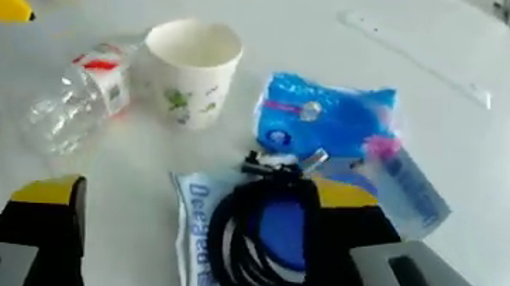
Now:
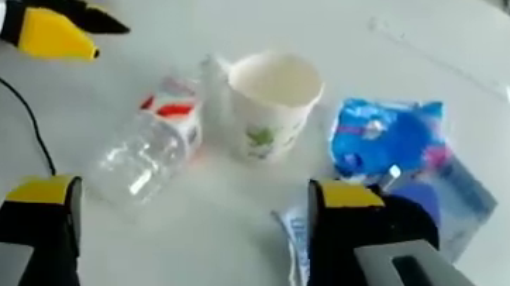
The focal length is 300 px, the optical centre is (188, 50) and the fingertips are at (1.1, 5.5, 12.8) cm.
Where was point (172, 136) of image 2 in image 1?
[93, 90]
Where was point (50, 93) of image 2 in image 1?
[11, 55]
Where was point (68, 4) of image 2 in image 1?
out of view
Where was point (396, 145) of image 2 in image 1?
[334, 130]
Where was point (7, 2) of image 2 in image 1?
out of view
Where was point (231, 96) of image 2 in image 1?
[149, 57]
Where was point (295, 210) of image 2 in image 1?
[197, 176]
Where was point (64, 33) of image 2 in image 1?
out of view
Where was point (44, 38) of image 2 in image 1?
out of view
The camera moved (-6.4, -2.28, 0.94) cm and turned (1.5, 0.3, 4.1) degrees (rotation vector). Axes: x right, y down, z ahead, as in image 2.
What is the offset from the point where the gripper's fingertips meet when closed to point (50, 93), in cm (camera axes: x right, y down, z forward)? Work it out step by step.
Match in image 1: (11, 55)
Lens distortion: too large to triangulate
Depth ≈ 32.6 cm
Right of the camera ≈ -16.5 cm
Down from the camera ≈ 5.1 cm
Offset = (right, down, depth) - fingertips = (-16.5, 5.1, 32.6) - (1.1, 5.5, 12.8) = (-17.6, -0.4, 19.8) cm
Would the fingertips close on that exact spot? no
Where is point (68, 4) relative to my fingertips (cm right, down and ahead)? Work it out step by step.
Match in image 1: out of view, so can't triangulate
Depth ≈ 24.9 cm
Right of the camera ≈ -10.7 cm
Down from the camera ≈ -4.1 cm
Offset = (right, down, depth) - fingertips = (-10.7, -4.1, 24.9) - (1.1, 5.5, 12.8) = (-11.8, -9.6, 12.1) cm
Would the fingertips close on that exact spot? no
